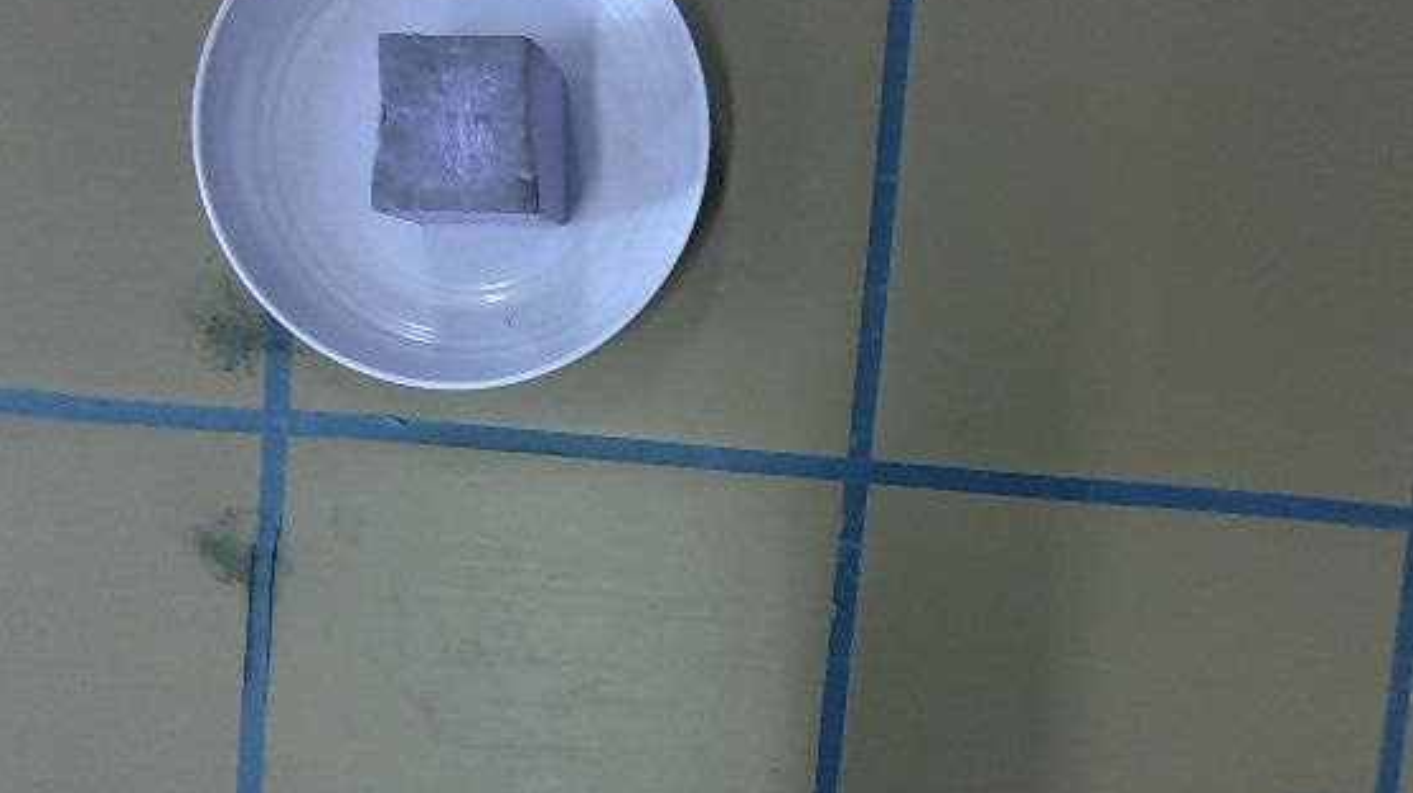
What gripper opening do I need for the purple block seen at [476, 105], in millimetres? About 70 millimetres.
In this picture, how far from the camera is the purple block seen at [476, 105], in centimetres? About 42 centimetres.
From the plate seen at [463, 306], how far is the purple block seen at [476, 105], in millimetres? About 94 millimetres.
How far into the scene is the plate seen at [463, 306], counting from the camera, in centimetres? About 48 centimetres.
